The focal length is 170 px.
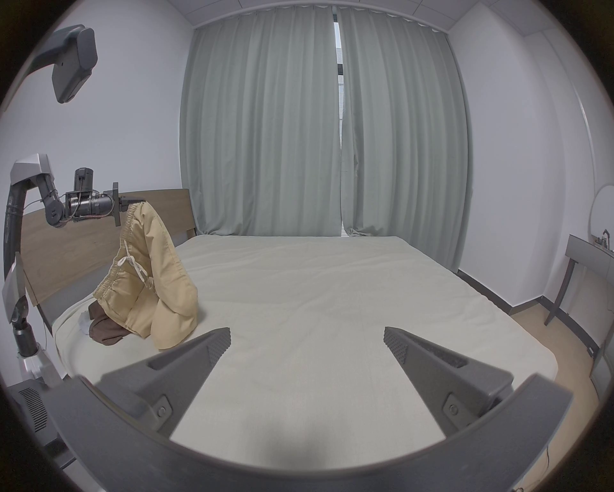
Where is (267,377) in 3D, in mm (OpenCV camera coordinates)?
(-86, 289, 302)

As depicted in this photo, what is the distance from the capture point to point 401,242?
1.266m

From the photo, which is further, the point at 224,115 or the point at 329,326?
the point at 224,115

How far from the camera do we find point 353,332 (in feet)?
1.389

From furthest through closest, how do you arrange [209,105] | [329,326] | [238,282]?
[209,105], [238,282], [329,326]

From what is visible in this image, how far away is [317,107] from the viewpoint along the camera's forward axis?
113.1 centimetres

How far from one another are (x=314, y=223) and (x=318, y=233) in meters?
0.099

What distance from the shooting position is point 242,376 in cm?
29.8

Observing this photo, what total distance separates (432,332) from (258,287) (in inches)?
25.24

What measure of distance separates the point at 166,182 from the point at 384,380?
1884 millimetres

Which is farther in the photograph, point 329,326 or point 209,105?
point 209,105

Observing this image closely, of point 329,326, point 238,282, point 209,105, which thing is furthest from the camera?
point 209,105

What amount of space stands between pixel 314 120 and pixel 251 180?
2.460ft

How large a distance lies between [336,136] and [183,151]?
143.5 cm

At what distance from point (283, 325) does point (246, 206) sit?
1.245m

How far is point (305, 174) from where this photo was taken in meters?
1.315

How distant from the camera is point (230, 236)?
145.7cm

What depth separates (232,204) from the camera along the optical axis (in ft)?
4.709

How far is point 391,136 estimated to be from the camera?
1.138 meters

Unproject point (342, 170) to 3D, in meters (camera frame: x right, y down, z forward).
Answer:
(0.297, -0.629, 1.300)

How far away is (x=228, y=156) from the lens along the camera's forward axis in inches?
50.71

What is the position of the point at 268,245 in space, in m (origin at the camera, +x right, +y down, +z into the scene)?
(-0.285, -0.009, 1.215)

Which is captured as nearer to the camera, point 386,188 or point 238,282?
point 238,282
